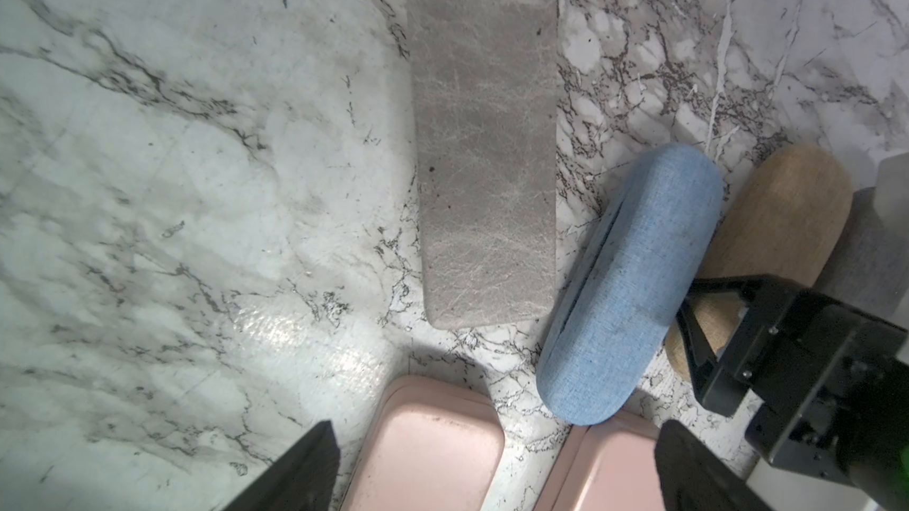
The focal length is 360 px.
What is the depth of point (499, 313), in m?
0.172
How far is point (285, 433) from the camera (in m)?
0.188
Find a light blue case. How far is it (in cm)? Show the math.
Location: (643, 256)
Edges: (564, 419), (695, 149)
Span in pixels = sqrt((695 - 564)^2 + (419 - 149)^2) = 300 px
Real span ≈ 15.2 cm
Distance from the camera = focal length * real span / span in pixels = 360 * 15.2 / 300 = 18.2 cm
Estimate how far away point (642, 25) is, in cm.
20.3
